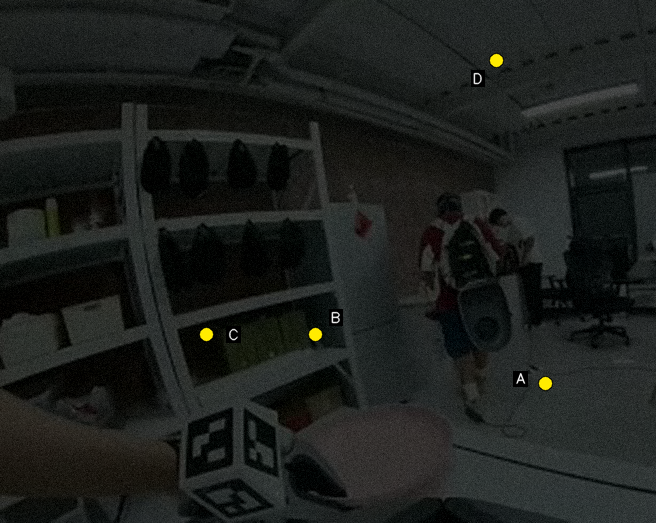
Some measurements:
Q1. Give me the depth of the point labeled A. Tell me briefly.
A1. Depth: 6.5 feet.

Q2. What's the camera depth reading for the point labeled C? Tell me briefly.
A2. 6.9 feet or so.

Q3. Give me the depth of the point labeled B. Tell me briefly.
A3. The point labeled B sits about 7.4 feet away.

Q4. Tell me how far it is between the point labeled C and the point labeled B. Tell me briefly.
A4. 2.3 feet or so.

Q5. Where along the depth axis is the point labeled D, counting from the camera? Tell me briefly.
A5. Its depth is about 8.9 feet.

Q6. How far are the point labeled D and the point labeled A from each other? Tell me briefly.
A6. About 9.8 feet.

